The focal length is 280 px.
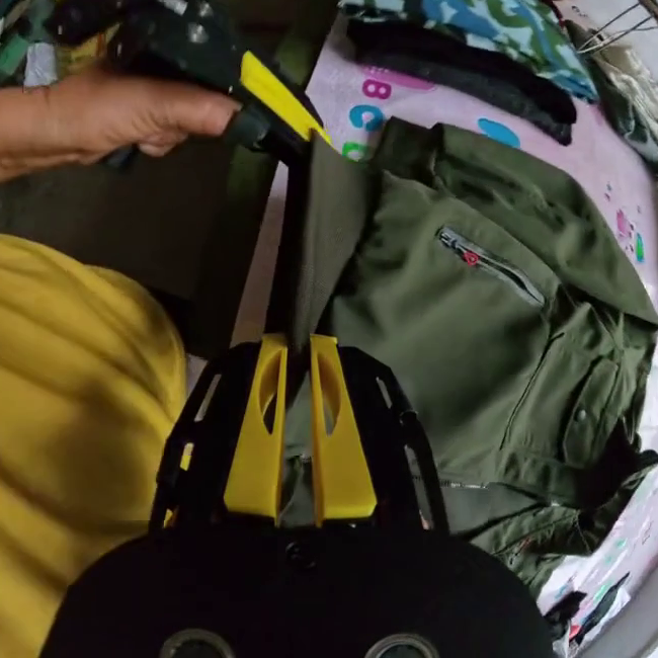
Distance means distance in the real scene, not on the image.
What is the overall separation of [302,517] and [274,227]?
29.9cm

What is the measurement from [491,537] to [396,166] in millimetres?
455

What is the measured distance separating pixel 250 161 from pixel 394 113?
0.18 metres

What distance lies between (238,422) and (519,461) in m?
0.34

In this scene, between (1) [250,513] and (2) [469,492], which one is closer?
(1) [250,513]

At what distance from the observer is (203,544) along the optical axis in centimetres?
4.1

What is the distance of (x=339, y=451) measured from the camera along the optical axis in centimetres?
7.0

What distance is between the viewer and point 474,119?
0.916 feet

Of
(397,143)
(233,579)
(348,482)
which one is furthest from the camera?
(397,143)

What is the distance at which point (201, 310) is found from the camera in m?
0.28

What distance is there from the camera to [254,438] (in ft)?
0.23

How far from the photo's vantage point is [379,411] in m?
0.08

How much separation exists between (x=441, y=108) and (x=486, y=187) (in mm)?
132

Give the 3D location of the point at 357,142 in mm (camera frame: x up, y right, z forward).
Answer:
(203, 36, 271)

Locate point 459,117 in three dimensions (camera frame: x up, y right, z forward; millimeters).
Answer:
(260, 169, 278)

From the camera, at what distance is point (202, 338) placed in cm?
28.1

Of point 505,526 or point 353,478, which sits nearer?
point 353,478

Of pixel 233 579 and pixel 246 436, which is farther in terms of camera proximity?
pixel 246 436

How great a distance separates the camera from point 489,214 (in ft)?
0.81

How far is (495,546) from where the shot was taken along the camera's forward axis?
0.916ft

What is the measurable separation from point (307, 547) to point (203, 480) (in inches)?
1.19

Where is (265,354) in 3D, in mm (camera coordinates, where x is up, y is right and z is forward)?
(-9, -23, 100)

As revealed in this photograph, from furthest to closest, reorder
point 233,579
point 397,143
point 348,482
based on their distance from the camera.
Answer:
1. point 397,143
2. point 348,482
3. point 233,579
